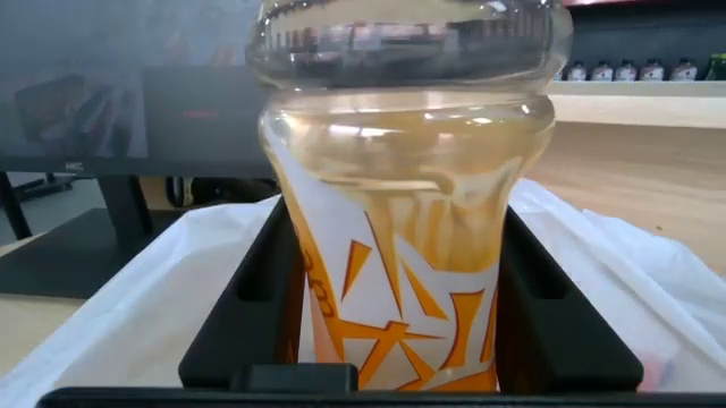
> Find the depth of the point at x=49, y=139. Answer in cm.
About 37.6 cm from the camera.
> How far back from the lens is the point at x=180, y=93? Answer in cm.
The camera is 34.3 cm from the point at x=180, y=93.
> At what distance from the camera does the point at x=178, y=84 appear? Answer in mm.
342 mm or so.
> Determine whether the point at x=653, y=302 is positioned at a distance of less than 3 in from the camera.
no
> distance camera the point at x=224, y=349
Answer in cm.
6.7 cm from the camera.
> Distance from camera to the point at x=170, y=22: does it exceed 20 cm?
yes
